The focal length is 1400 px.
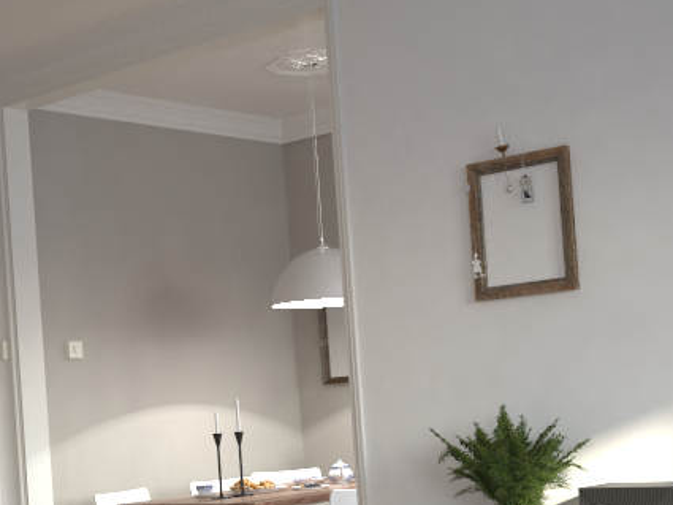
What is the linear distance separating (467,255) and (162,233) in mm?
2944

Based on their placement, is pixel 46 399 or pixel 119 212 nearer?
pixel 46 399

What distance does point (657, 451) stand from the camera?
4.37 metres

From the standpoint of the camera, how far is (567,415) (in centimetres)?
458

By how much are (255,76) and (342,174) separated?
202cm

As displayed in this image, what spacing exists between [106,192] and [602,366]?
3432 millimetres

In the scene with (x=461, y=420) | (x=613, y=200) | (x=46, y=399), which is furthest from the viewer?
(x=46, y=399)

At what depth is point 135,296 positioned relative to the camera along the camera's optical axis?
23.8ft

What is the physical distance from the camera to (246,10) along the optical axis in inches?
219

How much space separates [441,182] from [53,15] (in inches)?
73.9

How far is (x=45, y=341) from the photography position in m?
6.76

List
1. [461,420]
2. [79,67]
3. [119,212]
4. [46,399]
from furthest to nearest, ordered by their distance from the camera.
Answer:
[119,212] > [46,399] > [79,67] > [461,420]

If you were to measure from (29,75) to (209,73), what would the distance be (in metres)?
0.96

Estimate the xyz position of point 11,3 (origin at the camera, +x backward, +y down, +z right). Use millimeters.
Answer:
(-5598, -973, -1278)

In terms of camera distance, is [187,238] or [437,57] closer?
[437,57]

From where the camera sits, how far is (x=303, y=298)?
654cm

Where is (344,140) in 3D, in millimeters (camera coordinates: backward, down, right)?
(-5238, -410, 28)

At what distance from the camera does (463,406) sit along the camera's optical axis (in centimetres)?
485

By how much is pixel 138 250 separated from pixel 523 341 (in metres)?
3.10

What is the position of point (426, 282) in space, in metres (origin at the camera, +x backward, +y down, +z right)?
(-4.97, 0.11, 0.32)

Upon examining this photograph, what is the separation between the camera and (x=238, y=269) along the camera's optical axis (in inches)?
310

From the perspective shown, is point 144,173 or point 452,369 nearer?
point 452,369

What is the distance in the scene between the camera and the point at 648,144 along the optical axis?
4.45m
